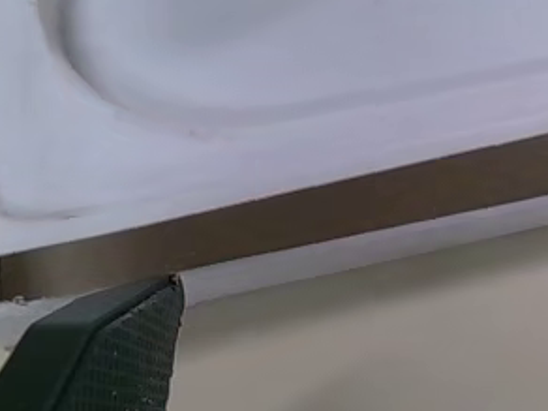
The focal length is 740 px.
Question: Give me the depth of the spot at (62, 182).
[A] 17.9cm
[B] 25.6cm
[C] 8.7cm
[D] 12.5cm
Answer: [D]

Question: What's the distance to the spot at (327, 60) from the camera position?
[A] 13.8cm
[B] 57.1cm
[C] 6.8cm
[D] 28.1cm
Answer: [A]

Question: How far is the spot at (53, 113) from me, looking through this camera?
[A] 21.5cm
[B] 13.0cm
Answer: [B]

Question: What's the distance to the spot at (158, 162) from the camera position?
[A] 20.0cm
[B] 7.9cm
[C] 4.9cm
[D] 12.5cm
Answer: [D]

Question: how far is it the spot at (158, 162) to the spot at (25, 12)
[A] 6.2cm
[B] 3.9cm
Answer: [B]

